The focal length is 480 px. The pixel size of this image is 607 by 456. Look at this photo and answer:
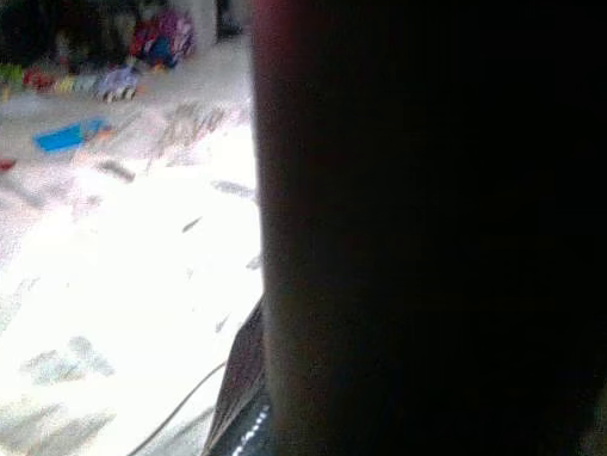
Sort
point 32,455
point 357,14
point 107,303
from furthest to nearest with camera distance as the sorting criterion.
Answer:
point 107,303 → point 32,455 → point 357,14

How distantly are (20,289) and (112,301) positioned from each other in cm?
25.0

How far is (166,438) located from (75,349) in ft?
1.068

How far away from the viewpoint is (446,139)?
0.170 ft

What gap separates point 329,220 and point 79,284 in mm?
1335

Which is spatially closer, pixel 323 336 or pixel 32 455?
pixel 323 336

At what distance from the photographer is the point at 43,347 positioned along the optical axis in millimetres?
1093

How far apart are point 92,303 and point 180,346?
281 millimetres

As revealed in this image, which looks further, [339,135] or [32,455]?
[32,455]

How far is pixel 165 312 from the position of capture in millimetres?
1166

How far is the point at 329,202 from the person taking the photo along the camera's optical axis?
0.057 metres

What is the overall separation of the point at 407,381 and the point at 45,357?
118.3cm

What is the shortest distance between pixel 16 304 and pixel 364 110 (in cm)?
136.2

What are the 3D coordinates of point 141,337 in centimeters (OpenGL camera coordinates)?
(-35.9, -24.1, -110.5)

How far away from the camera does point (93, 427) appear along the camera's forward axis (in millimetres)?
936

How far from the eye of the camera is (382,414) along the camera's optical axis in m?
0.064

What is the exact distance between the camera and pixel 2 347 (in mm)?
1097

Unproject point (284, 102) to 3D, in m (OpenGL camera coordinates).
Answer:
(-0.002, 0.015, -0.056)

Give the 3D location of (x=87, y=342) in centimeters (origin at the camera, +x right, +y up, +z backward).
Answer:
(-47.5, -25.0, -110.2)

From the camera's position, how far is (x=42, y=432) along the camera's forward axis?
93.5 cm

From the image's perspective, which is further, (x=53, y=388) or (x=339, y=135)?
(x=53, y=388)

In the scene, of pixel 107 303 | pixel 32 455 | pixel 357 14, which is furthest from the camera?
pixel 107 303

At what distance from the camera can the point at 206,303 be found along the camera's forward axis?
3.876 feet
